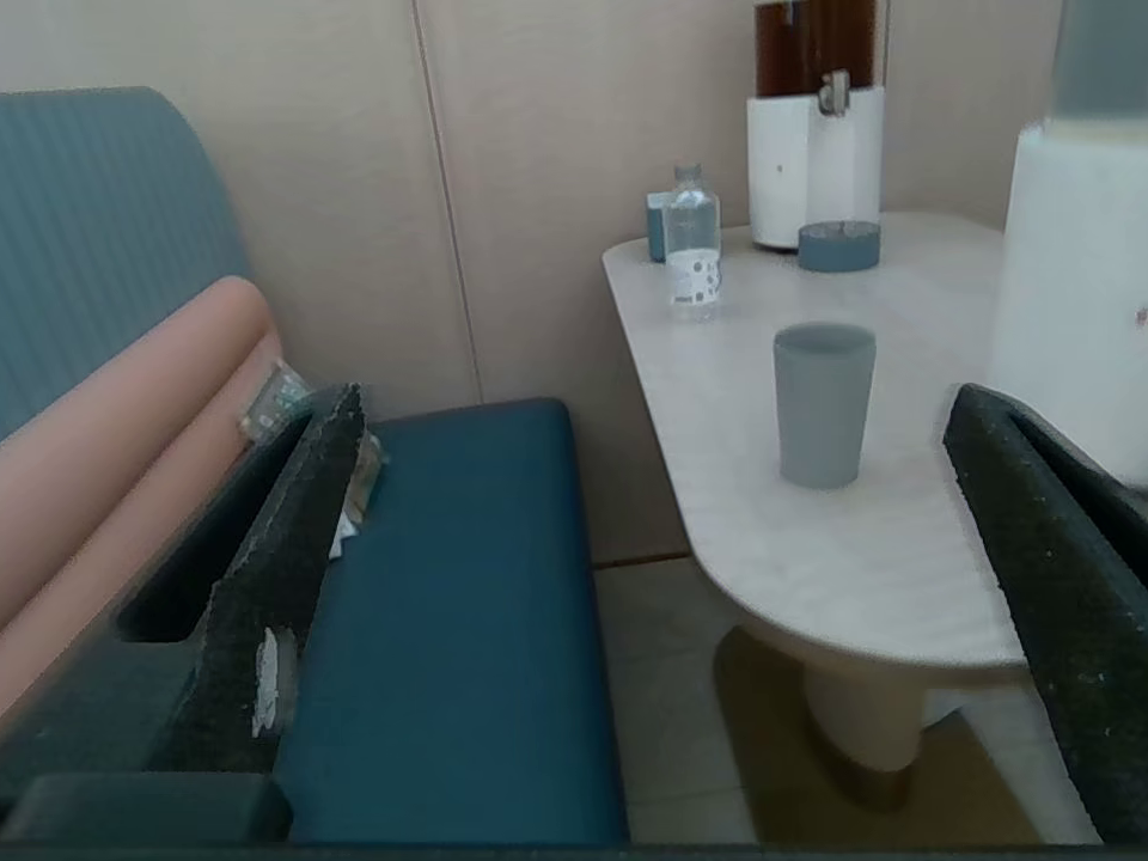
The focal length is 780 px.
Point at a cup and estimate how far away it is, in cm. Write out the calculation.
Pixel: (822, 350)
Opposite edges: (825, 323), (825, 488)
Size in the image = 488 - 323 = 165 px
Actual size: about 13.0 cm
Depth = focal length * actual size / size in the image = 780 * 13.0 / 165 = 61.5 cm
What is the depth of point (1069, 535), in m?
0.096
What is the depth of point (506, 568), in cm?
104.5
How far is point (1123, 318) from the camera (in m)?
0.508
